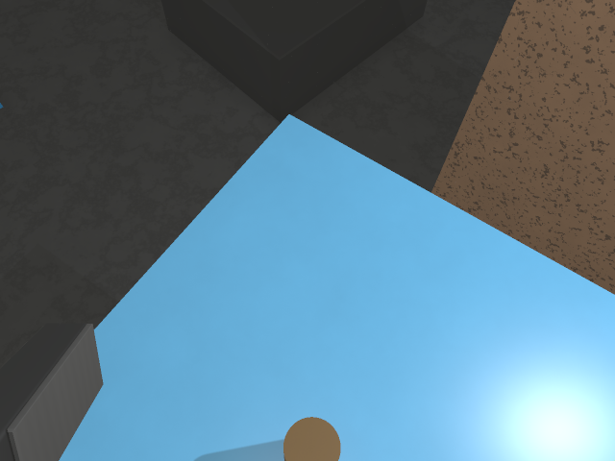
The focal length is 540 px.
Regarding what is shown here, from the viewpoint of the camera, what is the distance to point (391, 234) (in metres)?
0.461

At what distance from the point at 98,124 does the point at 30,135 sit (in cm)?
18.3

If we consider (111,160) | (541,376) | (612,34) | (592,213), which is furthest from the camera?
(111,160)

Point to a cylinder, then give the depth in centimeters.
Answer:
(311,441), 30.8 centimeters

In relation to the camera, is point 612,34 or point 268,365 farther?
point 612,34

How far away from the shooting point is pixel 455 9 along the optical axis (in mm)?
1773

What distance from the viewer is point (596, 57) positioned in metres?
0.587

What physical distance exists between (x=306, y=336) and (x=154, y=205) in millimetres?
1062

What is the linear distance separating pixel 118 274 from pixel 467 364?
105.9 cm

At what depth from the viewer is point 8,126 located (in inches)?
58.89

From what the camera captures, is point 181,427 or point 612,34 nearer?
point 181,427

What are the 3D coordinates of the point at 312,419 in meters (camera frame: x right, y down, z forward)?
(0.003, 0.110, 0.314)

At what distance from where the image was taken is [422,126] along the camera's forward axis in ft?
5.051

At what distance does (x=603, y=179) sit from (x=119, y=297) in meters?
1.032

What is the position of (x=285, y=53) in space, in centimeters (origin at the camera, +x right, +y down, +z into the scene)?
(-5.3, -43.4, 132.2)

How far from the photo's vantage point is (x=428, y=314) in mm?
429

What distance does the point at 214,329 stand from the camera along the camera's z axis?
0.417 m

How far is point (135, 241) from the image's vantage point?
52.81 inches
